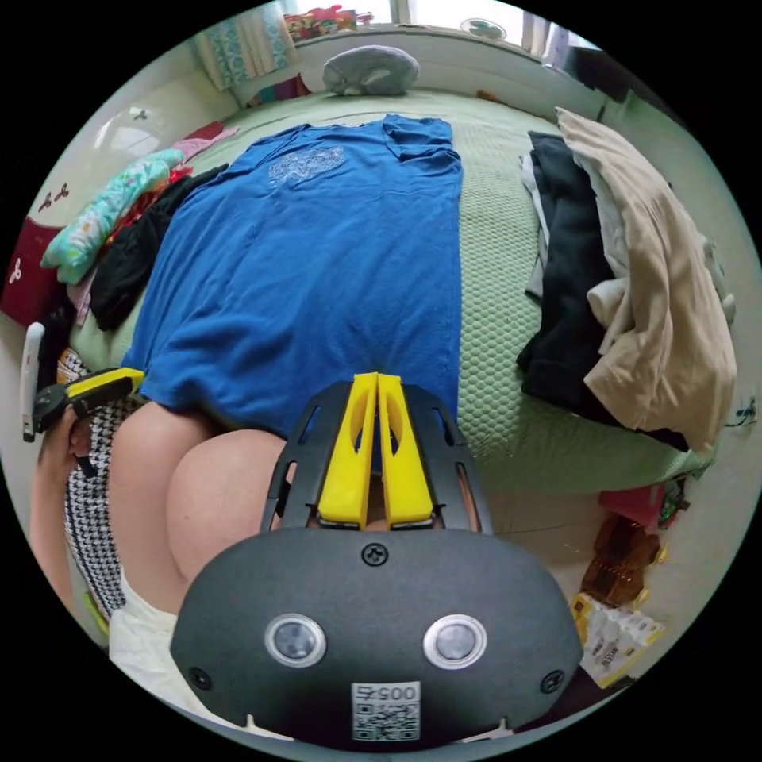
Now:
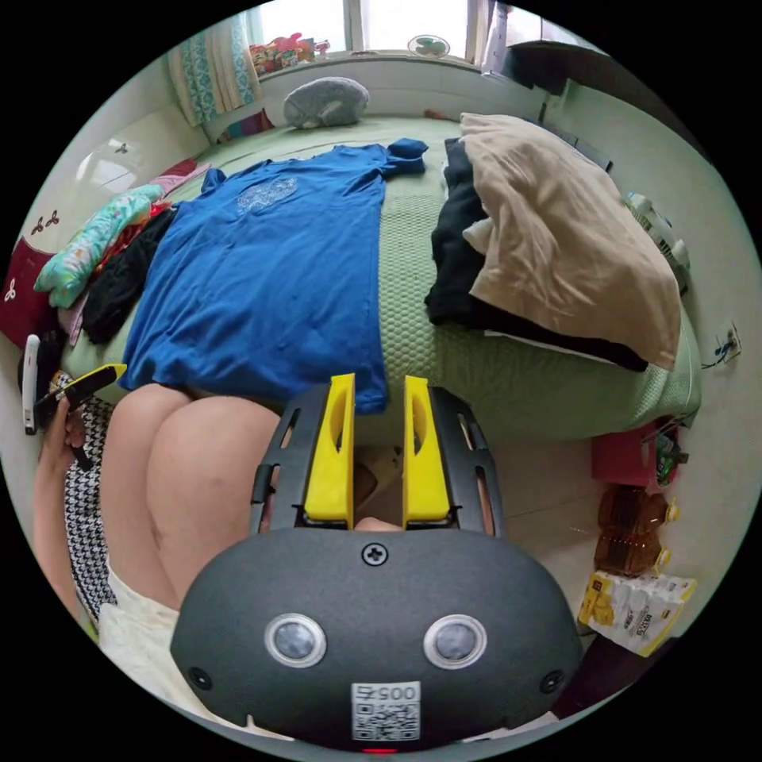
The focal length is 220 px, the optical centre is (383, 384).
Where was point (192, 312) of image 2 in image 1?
[209, 314]
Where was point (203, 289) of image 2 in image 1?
[224, 287]
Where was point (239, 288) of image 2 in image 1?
[270, 293]
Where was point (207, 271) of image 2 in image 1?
[228, 260]
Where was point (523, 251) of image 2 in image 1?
[658, 359]
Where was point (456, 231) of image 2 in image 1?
[578, 284]
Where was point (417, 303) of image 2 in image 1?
[506, 359]
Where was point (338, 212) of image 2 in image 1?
[402, 199]
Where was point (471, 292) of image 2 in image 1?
[587, 382]
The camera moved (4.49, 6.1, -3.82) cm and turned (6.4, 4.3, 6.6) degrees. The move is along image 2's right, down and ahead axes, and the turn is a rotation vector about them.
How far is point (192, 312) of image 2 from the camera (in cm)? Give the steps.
In image 1: (209, 314)
Lens distortion: too large to triangulate
Estimated depth ≈ 20.3 cm
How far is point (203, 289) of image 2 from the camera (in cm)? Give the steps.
In image 1: (224, 287)
Lens distortion: too large to triangulate
Estimated depth ≈ 21.1 cm
